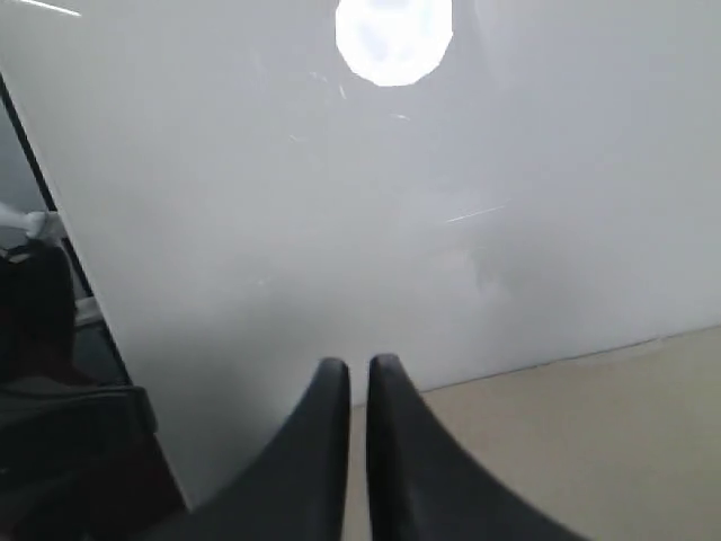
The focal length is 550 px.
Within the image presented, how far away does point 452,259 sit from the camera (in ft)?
2.061

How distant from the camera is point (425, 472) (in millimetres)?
75

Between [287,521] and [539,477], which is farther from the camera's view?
[539,477]

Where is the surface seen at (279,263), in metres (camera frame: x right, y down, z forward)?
(-0.093, 0.018, 0.651)

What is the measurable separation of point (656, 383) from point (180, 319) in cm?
53.0

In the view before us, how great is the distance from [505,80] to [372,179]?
170 mm

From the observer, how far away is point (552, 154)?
58.2 cm

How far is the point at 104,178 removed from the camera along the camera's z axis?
65.2 cm

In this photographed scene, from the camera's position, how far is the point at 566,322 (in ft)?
2.069

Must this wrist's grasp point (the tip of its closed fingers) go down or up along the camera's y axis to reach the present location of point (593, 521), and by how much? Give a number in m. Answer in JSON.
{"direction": "down", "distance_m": 0.167}

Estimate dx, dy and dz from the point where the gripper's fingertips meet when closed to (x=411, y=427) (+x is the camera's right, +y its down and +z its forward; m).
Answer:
(0.009, -0.004, -0.033)

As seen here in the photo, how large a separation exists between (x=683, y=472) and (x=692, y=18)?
0.408 meters

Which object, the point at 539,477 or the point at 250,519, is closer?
the point at 250,519

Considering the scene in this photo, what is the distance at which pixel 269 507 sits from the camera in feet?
0.220

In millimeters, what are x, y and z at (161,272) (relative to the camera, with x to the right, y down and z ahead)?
(-238, 30, 674)

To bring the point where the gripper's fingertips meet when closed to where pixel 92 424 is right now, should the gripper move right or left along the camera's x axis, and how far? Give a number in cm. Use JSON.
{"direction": "left", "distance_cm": 11.4}

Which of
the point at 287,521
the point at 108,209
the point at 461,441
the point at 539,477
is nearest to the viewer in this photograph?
the point at 287,521

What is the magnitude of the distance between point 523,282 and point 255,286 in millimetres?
311

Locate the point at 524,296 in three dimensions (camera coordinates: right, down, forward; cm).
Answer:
(18.7, 5.6, 62.9)

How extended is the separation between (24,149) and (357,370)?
606 millimetres

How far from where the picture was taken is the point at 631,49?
54.4cm

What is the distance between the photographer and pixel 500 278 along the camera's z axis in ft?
2.057

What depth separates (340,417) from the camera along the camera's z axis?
0.094 m

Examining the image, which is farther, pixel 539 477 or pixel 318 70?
pixel 318 70

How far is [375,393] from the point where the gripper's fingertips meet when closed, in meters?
0.022

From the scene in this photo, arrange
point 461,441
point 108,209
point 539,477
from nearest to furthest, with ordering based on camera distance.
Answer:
point 539,477, point 461,441, point 108,209

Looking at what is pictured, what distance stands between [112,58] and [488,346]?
20.76 inches
